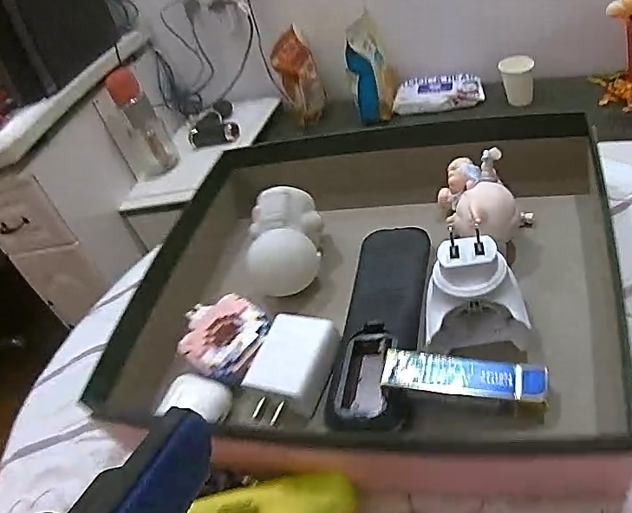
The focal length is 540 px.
- Nearer to camera: the surface at 87,157, or the plug adapter @ 476,284? Use a full sentence. If it isn't there, say "n/a".
- Of the two, the surface at 87,157 and the plug adapter @ 476,284, the one nearest the camera is the plug adapter @ 476,284.
- Check whether the camera can see a yellow pack. Return a boolean.
- True
- Compute the depth of the pink outer wall @ 441,463 in camera coordinates. I need it in m. Use a full sentence. If it isn't there, say "n/a".
- The camera is separated from the pink outer wall @ 441,463 by 0.199 meters.
- Does the photo show a pig doll? Return a boolean.
- True
